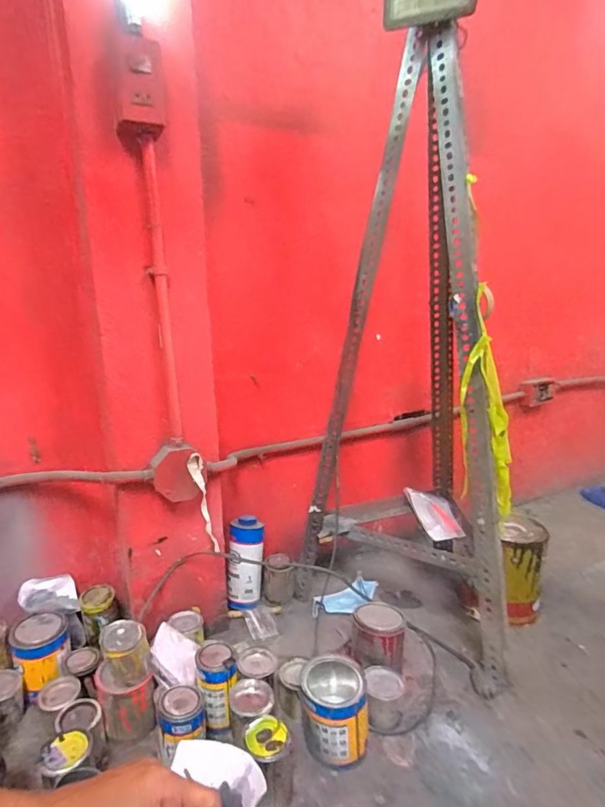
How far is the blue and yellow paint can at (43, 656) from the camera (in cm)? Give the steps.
Endpoints: (34, 613), (34, 699)
Actual size ≈ 16.3 cm
Size in the image = 699 − 613 = 86 px
Focal length ≈ 460 px
Distance = focal length × actual size ÷ size in the image = 460 × 16.3 ÷ 86 = 87.2 cm
